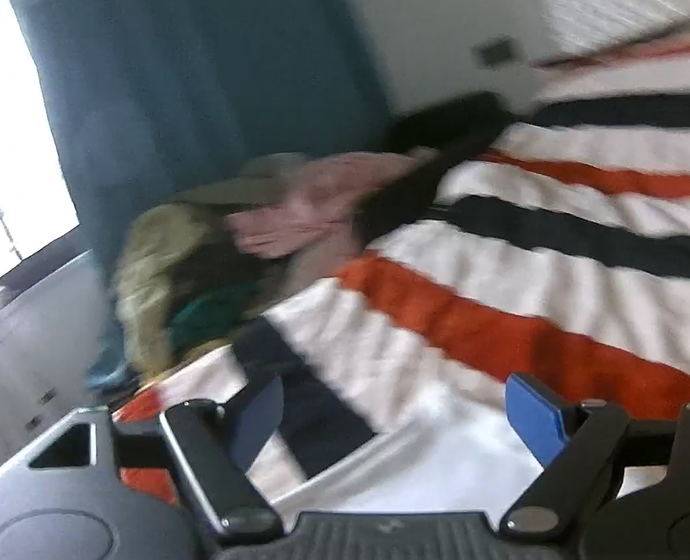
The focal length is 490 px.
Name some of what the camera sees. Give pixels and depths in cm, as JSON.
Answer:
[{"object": "teal curtain", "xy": [177, 44], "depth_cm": 160.1}, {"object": "striped bedcover", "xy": [646, 266], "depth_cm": 33.9}]

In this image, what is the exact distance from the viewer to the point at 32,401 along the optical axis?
61.41 inches

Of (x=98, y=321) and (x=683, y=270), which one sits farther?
(x=98, y=321)

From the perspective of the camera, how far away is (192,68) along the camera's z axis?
164.1 centimetres

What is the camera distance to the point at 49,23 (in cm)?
137.8

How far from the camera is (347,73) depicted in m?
1.905

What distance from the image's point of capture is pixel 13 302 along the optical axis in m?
1.504

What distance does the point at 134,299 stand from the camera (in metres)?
1.149

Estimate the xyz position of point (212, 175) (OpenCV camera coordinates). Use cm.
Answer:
(-49.8, -38.3, 173.2)

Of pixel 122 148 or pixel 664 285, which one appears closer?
pixel 664 285

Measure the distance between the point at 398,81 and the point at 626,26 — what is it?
1.136 metres

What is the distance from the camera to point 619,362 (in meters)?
0.277

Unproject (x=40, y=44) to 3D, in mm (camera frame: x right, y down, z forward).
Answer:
(-1154, -847, 1380)

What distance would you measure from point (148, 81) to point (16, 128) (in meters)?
0.592

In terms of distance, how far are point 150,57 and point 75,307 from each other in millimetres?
959

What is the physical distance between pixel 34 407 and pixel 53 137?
3.295 ft

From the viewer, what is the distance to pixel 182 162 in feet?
5.505
